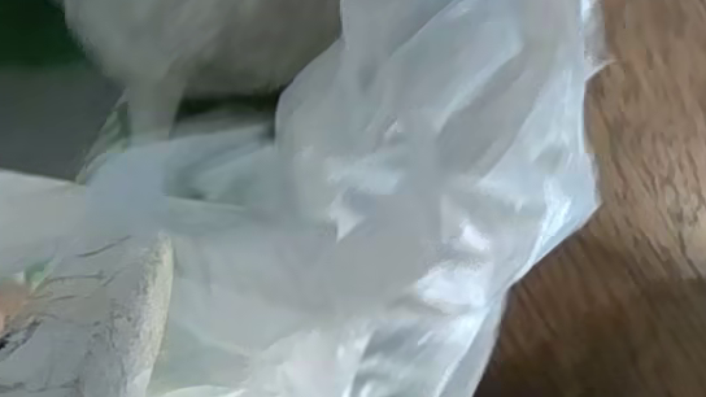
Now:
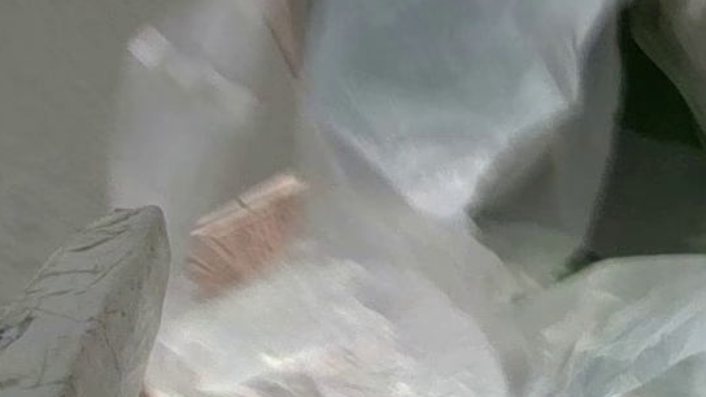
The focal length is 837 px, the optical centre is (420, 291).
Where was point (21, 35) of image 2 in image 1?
out of view
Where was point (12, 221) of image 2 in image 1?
out of view
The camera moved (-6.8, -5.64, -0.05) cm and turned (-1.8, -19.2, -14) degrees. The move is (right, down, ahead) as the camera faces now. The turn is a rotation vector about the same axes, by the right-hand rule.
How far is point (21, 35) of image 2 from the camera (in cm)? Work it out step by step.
Same point in image 1: out of view, so can't triangulate
Depth ≈ 41.5 cm
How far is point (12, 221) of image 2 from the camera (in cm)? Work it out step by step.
Same point in image 1: out of view, so can't triangulate
Depth ≈ 38.7 cm
